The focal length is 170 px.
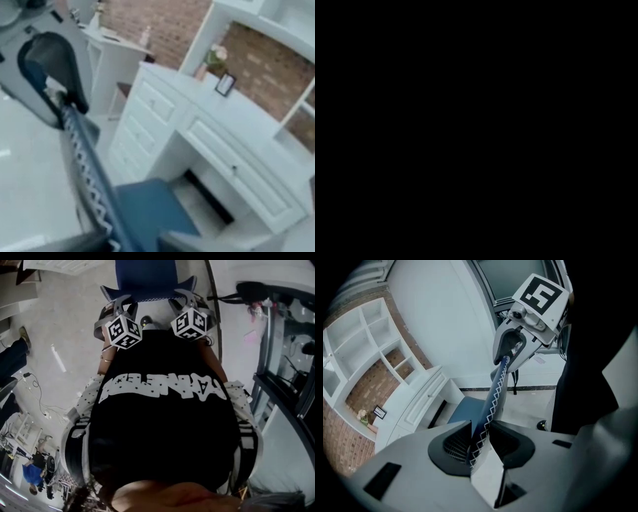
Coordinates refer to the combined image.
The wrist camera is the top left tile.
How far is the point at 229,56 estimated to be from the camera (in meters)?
1.19

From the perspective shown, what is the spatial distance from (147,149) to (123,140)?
23.1 centimetres

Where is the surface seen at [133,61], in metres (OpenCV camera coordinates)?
(-0.210, -0.605, 1.534)

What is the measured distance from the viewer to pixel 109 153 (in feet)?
3.86

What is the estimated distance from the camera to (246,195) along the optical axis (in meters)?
0.56

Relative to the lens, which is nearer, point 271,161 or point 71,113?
point 71,113

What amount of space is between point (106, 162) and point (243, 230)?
100.4 centimetres

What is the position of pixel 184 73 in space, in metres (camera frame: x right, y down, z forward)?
(0.193, -0.374, 1.180)

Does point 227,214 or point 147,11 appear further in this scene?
point 147,11

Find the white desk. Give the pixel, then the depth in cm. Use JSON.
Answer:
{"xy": [237, 162], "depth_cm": 58.9}

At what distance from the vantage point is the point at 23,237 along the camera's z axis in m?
0.52

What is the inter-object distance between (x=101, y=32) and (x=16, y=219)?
183.6 cm

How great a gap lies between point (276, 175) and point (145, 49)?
63.78 inches

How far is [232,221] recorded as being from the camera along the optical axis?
1.16m

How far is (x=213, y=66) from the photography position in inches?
50.44

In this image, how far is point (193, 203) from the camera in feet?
4.09

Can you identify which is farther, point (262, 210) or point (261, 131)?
point (261, 131)

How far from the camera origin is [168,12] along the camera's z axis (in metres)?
1.51
